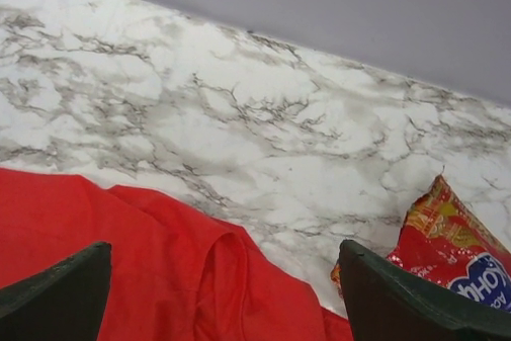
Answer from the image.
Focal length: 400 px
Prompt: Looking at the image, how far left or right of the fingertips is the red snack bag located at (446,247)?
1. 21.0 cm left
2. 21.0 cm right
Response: 2. 21.0 cm right

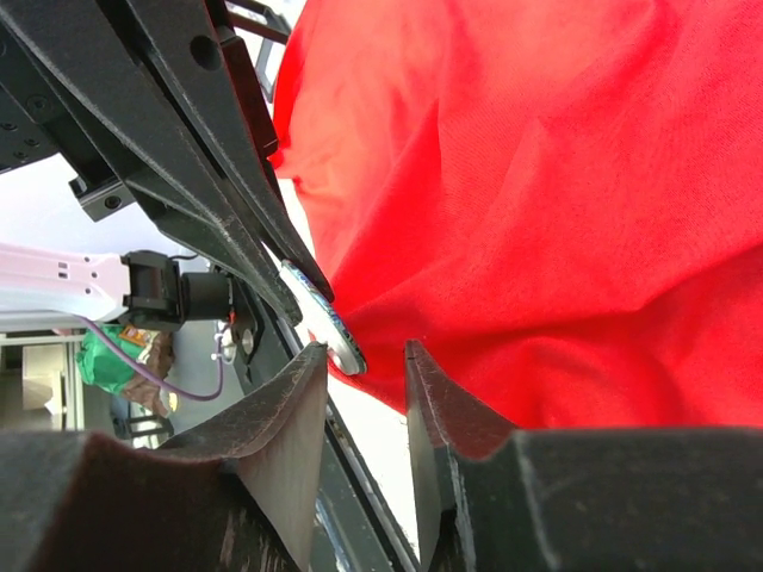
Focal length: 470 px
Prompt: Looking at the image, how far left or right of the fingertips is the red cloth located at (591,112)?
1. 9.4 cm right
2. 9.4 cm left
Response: 1. 9.4 cm right

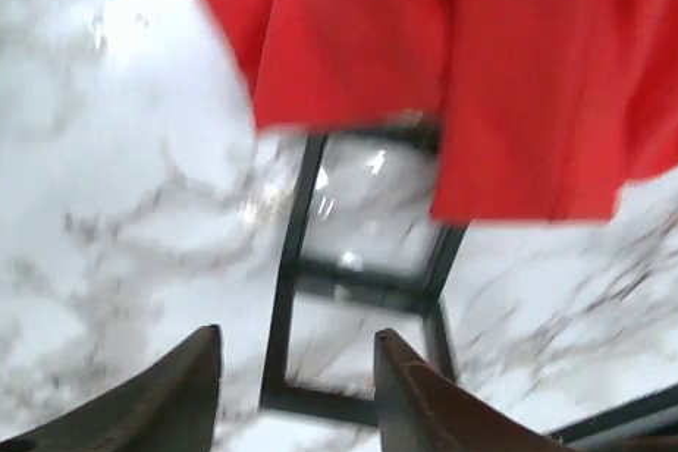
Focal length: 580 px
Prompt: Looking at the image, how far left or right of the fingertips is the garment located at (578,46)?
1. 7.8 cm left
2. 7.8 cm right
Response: 2. 7.8 cm right

